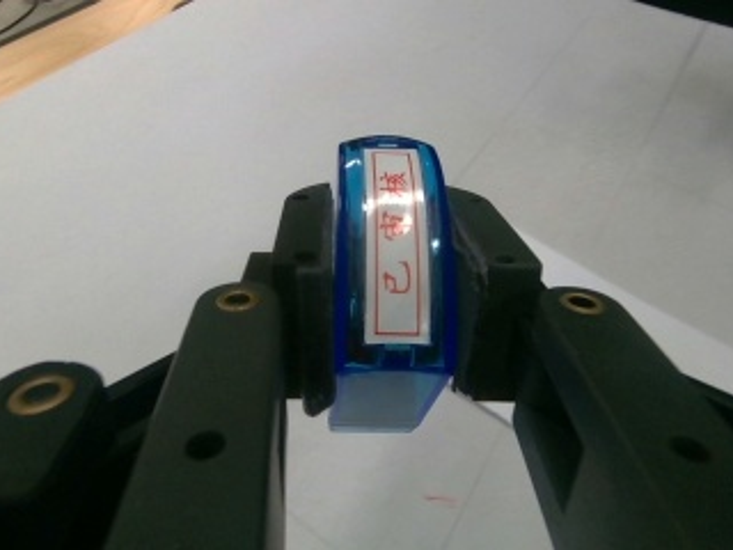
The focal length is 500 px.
* **distance to the spot at pixel (x=642, y=74) minus distance to the spot at pixel (x=372, y=221):** 31.4 cm
* **the stamp at pixel (x=392, y=269) observed depth:** 9.8 cm
* **the spot at pixel (x=443, y=328) distance from lens:** 9.7 cm
* **the spot at pixel (x=37, y=92) minus the spot at pixel (x=420, y=349) depth:** 24.6 cm
* **the spot at pixel (x=216, y=150) depth estimate:** 32.3 cm
